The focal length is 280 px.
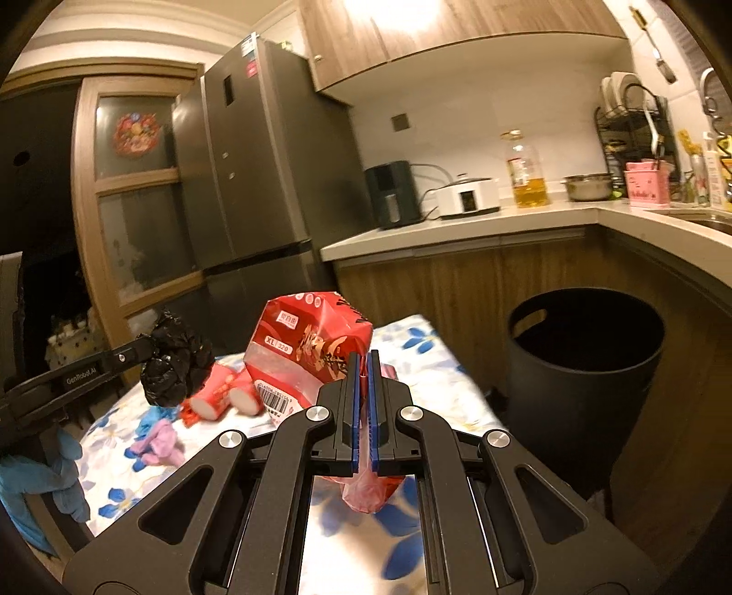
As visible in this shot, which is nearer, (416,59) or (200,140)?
(416,59)

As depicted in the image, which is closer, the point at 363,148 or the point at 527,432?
the point at 527,432

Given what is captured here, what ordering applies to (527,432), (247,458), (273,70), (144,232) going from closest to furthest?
1. (247,458)
2. (527,432)
3. (273,70)
4. (144,232)

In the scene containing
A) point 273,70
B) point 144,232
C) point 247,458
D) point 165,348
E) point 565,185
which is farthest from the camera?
point 144,232

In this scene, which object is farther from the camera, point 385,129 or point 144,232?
point 385,129

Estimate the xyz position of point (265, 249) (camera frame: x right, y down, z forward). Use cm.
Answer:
(-37.2, -16.0, 100.9)

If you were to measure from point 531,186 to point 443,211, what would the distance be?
40.2cm

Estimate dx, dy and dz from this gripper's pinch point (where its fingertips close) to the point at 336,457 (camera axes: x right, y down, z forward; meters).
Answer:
(-0.009, 0.011, -0.060)

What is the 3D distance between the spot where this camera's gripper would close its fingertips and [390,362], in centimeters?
35.0

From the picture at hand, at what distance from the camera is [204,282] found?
1.333 meters

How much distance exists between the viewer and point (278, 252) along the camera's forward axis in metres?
0.992

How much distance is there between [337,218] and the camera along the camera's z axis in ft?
3.852

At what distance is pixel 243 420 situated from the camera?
1.127 ft

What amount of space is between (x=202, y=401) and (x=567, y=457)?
48.5cm

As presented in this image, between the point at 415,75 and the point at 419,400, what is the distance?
4.533ft

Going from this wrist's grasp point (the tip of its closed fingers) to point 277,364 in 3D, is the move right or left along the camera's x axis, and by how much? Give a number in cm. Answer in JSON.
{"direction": "left", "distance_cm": 6.2}

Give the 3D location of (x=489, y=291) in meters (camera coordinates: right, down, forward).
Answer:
(0.413, 0.002, 0.841)

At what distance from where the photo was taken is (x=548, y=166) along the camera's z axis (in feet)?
3.372

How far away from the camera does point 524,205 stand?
3.219 ft

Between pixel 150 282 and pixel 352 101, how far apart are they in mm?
1415

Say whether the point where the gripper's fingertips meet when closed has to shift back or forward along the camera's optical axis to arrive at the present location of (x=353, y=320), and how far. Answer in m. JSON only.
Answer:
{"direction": "forward", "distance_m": 0.045}

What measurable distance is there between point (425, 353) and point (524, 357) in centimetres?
22.7

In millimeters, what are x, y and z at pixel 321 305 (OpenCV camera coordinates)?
(-28, 10, 186)

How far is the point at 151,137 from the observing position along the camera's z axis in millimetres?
1027

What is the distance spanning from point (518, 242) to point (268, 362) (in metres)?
0.811

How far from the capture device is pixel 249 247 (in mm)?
1044

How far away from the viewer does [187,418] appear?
1.131ft
